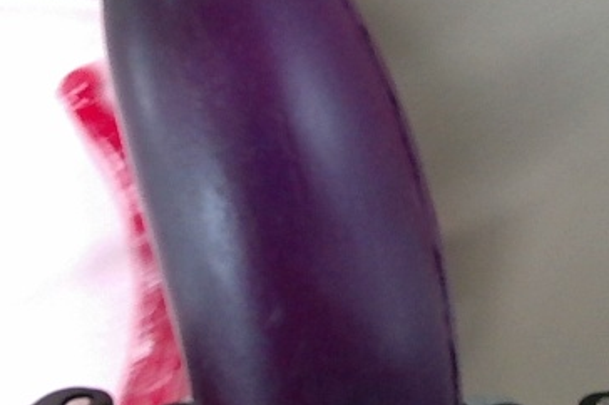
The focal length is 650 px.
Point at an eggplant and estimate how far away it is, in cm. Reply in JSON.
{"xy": [278, 168], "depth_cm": 7.8}
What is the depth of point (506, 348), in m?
0.24
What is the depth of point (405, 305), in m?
0.09
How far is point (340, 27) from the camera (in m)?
0.09
